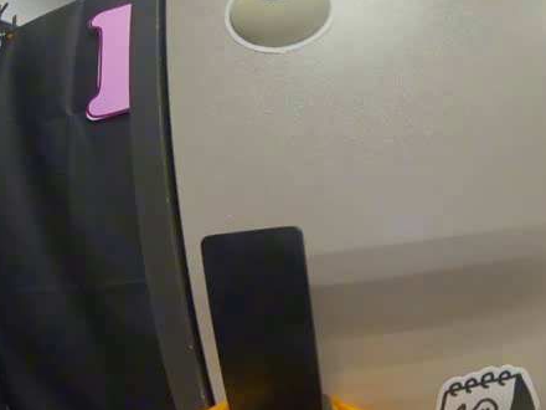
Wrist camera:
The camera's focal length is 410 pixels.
Which is closest to the camera between the spot at (85, 406) and the spot at (519, 107)?
The spot at (519, 107).
Is it the case that the spot at (87, 65) is closer to the camera than the spot at (515, 364)? Write 1 for yes and 0 for no.
0
Give me the depth of the spot at (423, 14). I need it in cm. No need to be exact.
13 cm.
Say the depth of the spot at (458, 254). I need it in cm. No need to be exact.
13 cm.
Camera-to-spot at (257, 189) range? I need it in cm. No need to be exact.
14 cm.
